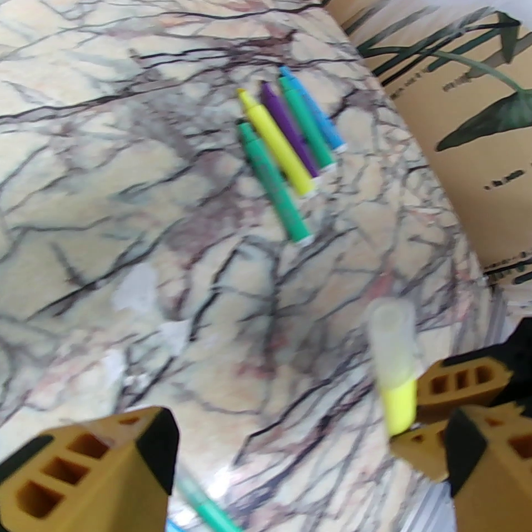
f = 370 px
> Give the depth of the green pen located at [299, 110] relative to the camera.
about 363 mm
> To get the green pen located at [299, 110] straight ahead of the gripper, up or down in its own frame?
up
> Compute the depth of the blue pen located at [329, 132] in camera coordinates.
about 384 mm
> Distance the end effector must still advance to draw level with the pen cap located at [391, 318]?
about 30 mm
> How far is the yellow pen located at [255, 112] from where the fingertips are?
about 284 mm
